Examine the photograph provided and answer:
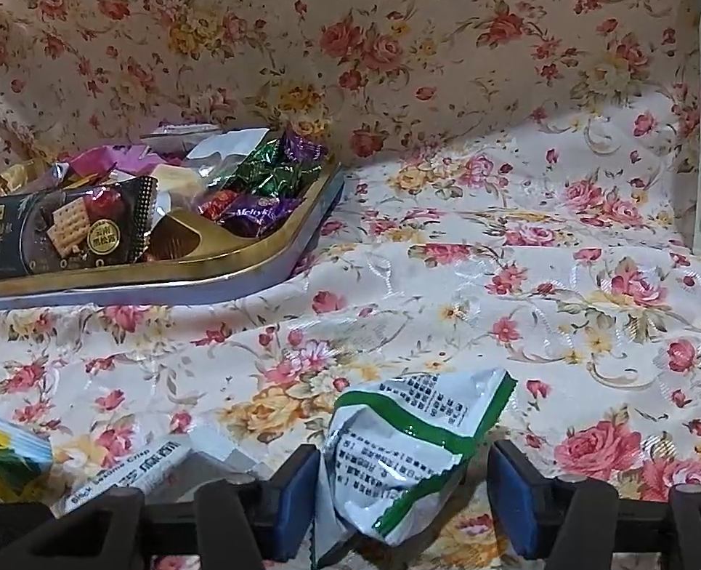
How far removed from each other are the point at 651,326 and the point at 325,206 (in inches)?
8.08

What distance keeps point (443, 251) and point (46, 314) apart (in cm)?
21.6

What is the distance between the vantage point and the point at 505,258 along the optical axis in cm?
26.1

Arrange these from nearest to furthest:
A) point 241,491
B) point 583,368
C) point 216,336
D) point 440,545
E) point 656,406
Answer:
1. point 241,491
2. point 440,545
3. point 656,406
4. point 583,368
5. point 216,336

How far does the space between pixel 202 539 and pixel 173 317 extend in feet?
0.616

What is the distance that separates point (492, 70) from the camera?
34.5 cm

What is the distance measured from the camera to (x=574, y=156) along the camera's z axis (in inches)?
13.51

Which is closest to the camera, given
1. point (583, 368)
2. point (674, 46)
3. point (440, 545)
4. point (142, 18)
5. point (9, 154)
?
point (440, 545)

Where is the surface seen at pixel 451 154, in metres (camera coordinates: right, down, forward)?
(0.072, -0.096, 0.384)

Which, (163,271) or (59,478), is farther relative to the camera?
(163,271)

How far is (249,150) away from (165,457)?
20.0cm

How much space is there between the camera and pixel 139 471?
0.151 meters

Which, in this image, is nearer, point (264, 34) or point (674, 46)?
point (674, 46)

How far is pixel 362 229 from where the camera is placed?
12.83 inches

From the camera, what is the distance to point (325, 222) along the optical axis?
339mm

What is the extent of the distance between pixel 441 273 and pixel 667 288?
10.9 centimetres

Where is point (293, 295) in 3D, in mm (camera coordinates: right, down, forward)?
(-26, 5, 249)

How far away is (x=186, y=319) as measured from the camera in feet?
0.810

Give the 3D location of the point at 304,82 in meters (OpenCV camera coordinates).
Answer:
(-0.036, -0.148, 0.378)

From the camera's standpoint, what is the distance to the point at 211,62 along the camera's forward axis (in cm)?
37.8

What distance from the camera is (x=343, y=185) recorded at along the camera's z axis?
0.389 m

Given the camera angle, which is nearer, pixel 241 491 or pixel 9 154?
pixel 241 491

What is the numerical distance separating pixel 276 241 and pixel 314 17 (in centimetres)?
17.7
